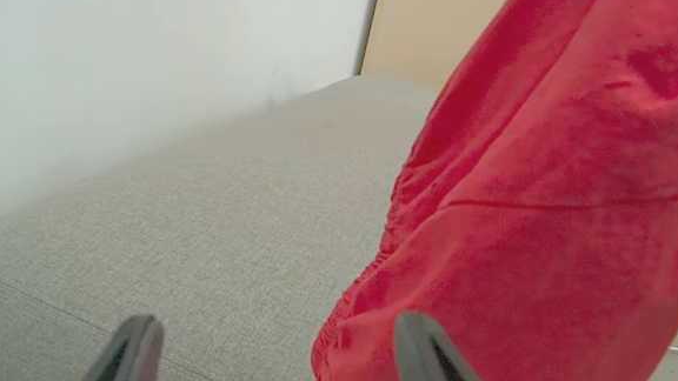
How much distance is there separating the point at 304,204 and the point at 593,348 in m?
0.445

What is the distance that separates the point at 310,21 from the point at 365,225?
0.842 m

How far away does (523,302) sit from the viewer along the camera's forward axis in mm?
148

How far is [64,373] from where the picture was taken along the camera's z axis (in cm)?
39.5

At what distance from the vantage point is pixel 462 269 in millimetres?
150

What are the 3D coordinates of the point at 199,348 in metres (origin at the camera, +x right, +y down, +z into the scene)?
(-0.098, 0.111, 0.391)

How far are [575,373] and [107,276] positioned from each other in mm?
375

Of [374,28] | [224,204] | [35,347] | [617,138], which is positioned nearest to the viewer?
[617,138]

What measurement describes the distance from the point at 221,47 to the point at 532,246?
912 mm

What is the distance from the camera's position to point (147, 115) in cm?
84.4

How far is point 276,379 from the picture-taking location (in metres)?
0.376

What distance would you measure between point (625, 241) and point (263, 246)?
0.377 m

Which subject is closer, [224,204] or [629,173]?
[629,173]

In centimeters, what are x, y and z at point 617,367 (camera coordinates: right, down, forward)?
(7.0, 4.5, 15.3)

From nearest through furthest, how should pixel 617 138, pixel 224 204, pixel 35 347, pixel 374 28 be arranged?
1. pixel 617 138
2. pixel 35 347
3. pixel 224 204
4. pixel 374 28

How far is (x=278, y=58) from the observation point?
1.205 metres

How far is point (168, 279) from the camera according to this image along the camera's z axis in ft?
1.441

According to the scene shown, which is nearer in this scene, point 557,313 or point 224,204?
point 557,313

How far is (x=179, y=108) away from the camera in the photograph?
0.919 m

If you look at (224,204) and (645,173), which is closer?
(645,173)

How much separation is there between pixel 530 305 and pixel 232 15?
92.7 cm

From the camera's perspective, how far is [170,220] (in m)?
0.515

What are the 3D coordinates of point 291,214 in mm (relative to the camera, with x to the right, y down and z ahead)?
(-48, 23, 558)
